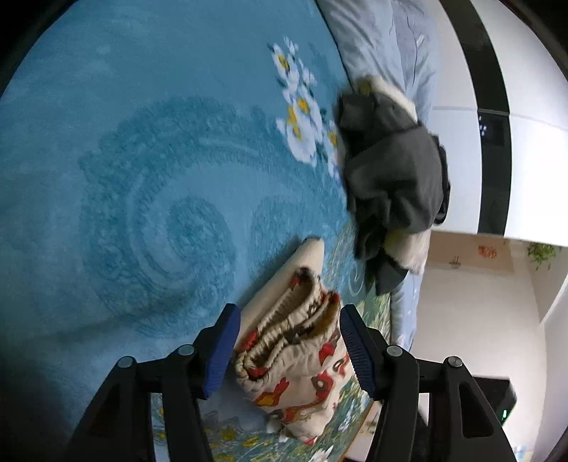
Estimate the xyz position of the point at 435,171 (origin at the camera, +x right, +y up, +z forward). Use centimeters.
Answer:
(28.2, 14.2, 32.6)

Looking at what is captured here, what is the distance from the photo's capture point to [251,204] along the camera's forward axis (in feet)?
0.61

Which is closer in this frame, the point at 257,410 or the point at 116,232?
the point at 116,232

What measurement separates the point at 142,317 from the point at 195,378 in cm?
8.0

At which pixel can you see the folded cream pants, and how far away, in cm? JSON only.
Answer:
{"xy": [298, 348], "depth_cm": 16.7}

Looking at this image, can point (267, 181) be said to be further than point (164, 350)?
Yes

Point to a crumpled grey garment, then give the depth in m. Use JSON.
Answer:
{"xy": [394, 178], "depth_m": 0.285}

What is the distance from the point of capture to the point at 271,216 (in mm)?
206

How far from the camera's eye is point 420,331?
1.54 meters

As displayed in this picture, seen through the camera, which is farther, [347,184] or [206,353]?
[347,184]

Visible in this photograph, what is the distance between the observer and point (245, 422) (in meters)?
0.18

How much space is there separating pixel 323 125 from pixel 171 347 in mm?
310

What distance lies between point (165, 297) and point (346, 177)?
294mm

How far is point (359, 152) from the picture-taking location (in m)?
0.33

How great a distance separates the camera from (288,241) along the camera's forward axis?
0.23m

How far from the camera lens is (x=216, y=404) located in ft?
0.51

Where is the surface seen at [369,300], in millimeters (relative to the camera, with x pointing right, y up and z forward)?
(190, -122, 463)

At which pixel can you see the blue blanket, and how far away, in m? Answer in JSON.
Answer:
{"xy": [142, 178], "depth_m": 0.113}

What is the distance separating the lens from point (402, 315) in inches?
24.92

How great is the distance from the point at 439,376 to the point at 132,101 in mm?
224
